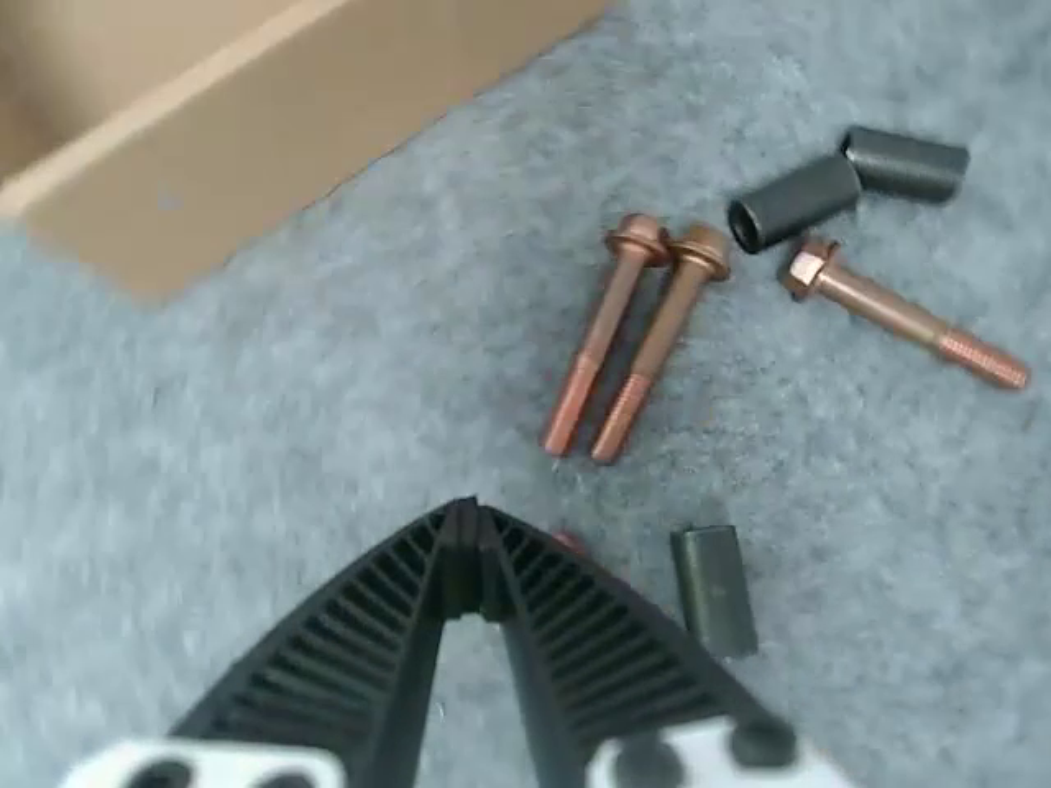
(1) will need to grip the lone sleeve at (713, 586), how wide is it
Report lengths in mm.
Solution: The lone sleeve at (713, 586) is approximately 18 mm in width.
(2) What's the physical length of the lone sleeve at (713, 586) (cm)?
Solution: Measured end to end, the lone sleeve at (713, 586) is approximately 3.4 cm.
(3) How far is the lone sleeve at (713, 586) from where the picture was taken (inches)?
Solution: The distance between the lens and the lone sleeve at (713, 586) is 7.8 in.
